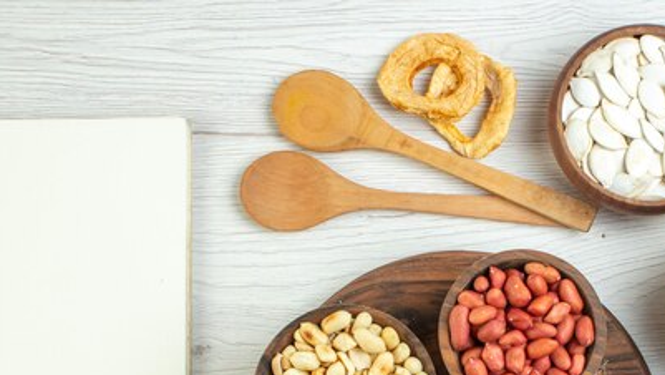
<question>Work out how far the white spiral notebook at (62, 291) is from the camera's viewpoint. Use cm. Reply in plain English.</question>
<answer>From where the picture was taken, the white spiral notebook at (62, 291) is about 83.8 cm away.</answer>
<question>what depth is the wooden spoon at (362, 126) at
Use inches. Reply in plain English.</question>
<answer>Measured from the camera, the wooden spoon at (362, 126) is 33.1 in away.</answer>
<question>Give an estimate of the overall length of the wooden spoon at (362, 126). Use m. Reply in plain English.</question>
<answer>Along its longest axis, the wooden spoon at (362, 126) measures 0.194 m.</answer>
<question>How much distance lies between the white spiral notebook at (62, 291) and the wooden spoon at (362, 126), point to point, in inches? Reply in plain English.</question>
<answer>The 3D distance between the white spiral notebook at (62, 291) and the wooden spoon at (362, 126) comes to 7.7 in.</answer>
